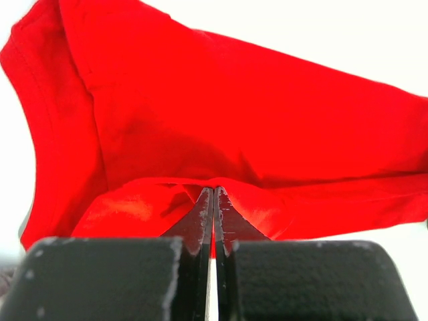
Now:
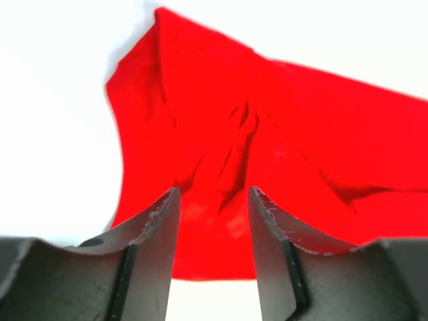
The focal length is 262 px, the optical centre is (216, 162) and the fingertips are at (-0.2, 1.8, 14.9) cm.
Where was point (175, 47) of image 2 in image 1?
[81, 10]
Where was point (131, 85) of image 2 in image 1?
[31, 54]
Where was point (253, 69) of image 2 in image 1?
[172, 36]
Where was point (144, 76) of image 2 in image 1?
[47, 43]
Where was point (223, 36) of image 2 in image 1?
[136, 0]
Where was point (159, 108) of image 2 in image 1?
[71, 80]
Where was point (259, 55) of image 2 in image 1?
[178, 22]
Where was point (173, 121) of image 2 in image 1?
[89, 96]
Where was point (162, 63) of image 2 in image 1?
[65, 27]
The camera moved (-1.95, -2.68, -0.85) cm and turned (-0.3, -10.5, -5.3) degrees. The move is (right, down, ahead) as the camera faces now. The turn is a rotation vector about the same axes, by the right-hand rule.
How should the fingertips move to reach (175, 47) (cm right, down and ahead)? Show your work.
Same point in image 1: (81, 10)
Lens distortion: small
With the camera's turn undone = (81, 10) rotated by (0.3, 10.5, 5.3) degrees = (150, 10)
Disparity in y = 10 - 47 = -37 px
Pixels from centre = 10 - 162 = -152 px
Depth = (focal length * move down - pixels from centre * move ahead) / disparity = (262 * (-2.68) - (-152) * (-0.85)) / (-37) = (-702.16 - 129.2) / (-37) = -831.36 / (-37) = 22.5 cm
Right of the camera = (x - centre x) * depth / focal length = (175 - 216) * 22.5 / 262 = -3.5 cm
Down from the camera = (y - centre y) * depth / focal length = (47 - 162) * 22.5 / 262 = -9.9 cm
From the fingertips = (right, down, depth) - fingertips = (-3.5, -9.9, 22.5) - (-0.2, 1.8, 14.9) = (-3.3, -11.7, 7.6) cm
If I closed now, would that point be between the fingertips? no
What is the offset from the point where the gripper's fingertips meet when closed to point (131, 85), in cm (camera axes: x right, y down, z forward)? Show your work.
Same point in image 1: (31, 54)
Lens distortion: small
With the camera's turn undone = (31, 54) rotated by (0.3, 10.5, 5.3) degrees = (104, 50)
Disparity in y = 50 - 85 = -35 px
Pixels from centre = 50 - 162 = -112 px
Depth = (focal length * move down - pixels from centre * move ahead) / disparity = (262 * (-2.68) - (-112) * (-0.85)) / (-35) = (-702.16 - 95.2) / (-35) = -797.36 / (-35) = 22.8 cm
Right of the camera = (x - centre x) * depth / focal length = (131 - 216) * 22.8 / 262 = -7.4 cm
Down from the camera = (y - centre y) * depth / focal length = (85 - 162) * 22.8 / 262 = -6.7 cm
From the fingertips = (right, down, depth) - fingertips = (-7.4, -6.7, 22.8) - (-0.2, 1.8, 14.9) = (-7.2, -8.5, 7.9) cm
If I closed now, would that point be between the fingertips? no
